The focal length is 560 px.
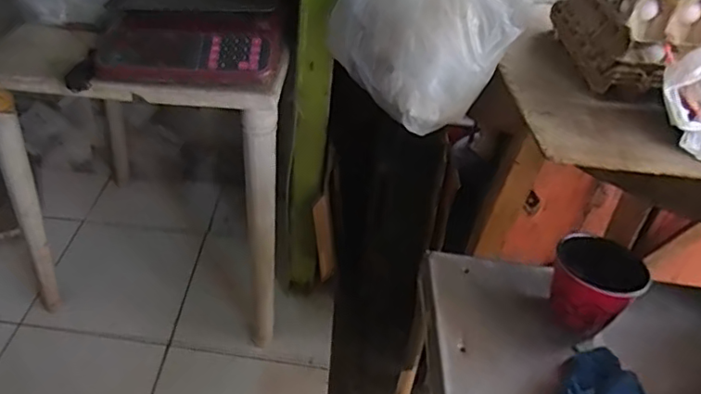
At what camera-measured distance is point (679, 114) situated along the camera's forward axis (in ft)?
2.077

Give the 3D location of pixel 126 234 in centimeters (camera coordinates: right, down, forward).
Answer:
(-65.1, 11.0, 154.8)

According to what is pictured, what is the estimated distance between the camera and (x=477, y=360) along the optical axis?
2.058 ft

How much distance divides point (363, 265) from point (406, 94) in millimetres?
631

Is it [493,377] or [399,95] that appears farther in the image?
[399,95]

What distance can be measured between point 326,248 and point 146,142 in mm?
734

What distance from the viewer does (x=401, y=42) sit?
0.837 m

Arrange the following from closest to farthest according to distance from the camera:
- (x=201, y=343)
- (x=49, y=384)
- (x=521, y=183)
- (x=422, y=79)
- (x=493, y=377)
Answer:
(x=493, y=377)
(x=422, y=79)
(x=521, y=183)
(x=49, y=384)
(x=201, y=343)

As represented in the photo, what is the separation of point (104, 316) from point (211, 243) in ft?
1.220

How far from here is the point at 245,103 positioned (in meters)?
0.951

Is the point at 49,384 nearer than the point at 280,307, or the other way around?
the point at 49,384

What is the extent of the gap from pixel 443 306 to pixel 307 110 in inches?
24.23

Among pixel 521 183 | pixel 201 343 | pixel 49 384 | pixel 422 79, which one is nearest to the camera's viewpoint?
pixel 422 79

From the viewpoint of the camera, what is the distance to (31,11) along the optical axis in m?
1.085

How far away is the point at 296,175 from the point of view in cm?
126.6

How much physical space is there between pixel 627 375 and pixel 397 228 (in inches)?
30.60

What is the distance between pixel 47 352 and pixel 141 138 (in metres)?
0.697

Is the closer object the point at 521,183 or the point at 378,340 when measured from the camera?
the point at 521,183

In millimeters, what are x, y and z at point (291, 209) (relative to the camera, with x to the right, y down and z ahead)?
(-142, 29, 1312)

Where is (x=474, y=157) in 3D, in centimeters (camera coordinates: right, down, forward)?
(29.7, -10.3, 144.9)

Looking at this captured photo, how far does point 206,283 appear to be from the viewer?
148.6 cm

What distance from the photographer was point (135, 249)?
151.1cm

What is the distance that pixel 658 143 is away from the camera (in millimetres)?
728
